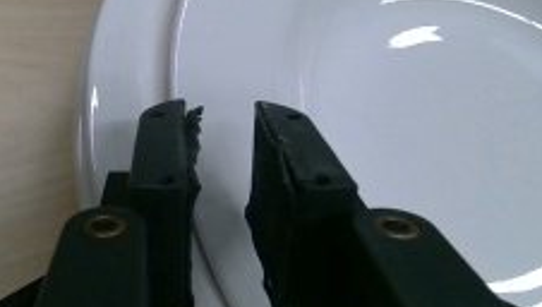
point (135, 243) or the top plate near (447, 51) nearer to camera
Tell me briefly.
Of point (135, 243) and the top plate near (447, 51), the lower depth value goes to point (135, 243).
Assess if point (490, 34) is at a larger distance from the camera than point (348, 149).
Yes.
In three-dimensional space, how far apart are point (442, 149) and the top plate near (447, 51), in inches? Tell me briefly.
The distance of point (442, 149) from the top plate near (447, 51) is about 1.5 in.
